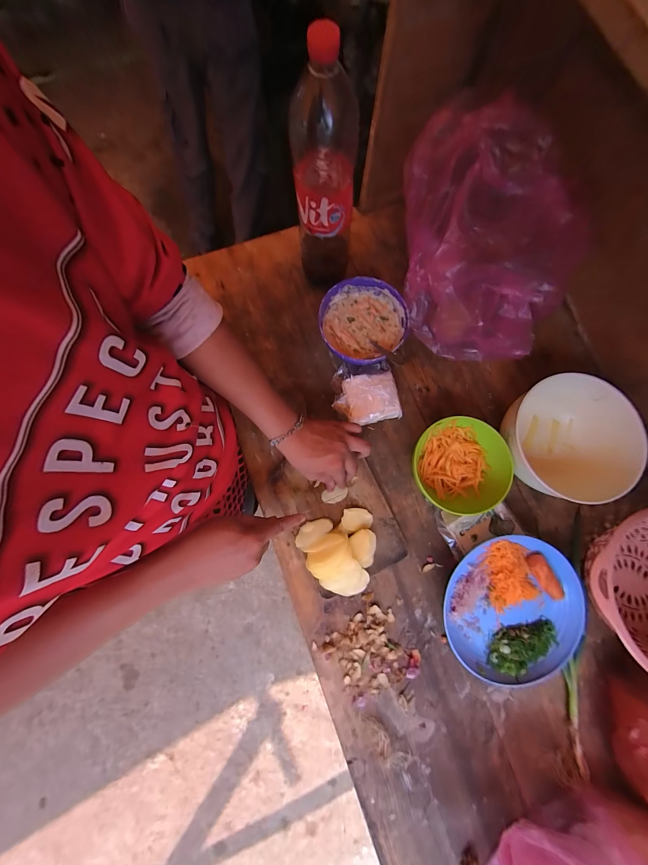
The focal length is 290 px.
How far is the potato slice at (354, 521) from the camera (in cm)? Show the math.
Endpoints: (340, 521), (373, 521)
Actual span ≈ 5.6 cm
Apparent span = 373 − 340 = 33 px
Depth = focal length × actual span ÷ apparent span = 290 × 5.6 ÷ 33 = 49.2 cm
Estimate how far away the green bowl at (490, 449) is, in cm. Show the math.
Endpoints: (411, 465), (513, 465)
Actual span ≈ 16.8 cm
Apparent span = 513 − 411 = 102 px
Depth = focal length × actual span ÷ apparent span = 290 × 16.8 ÷ 102 = 47.8 cm
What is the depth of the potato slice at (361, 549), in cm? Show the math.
Endpoints: (363, 528), (363, 568)
Actual span ≈ 6.6 cm
Apparent span = 568 − 528 = 40 px
Depth = focal length × actual span ÷ apparent span = 290 × 6.6 ÷ 40 = 47.9 cm
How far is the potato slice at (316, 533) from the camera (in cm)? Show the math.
Endpoints: (296, 546), (330, 519)
Actual span ≈ 7.2 cm
Apparent span = √((330 − 296)² + (546 − 519)²) = 43 px
Depth = focal length × actual span ÷ apparent span = 290 × 7.2 ÷ 43 = 48.6 cm
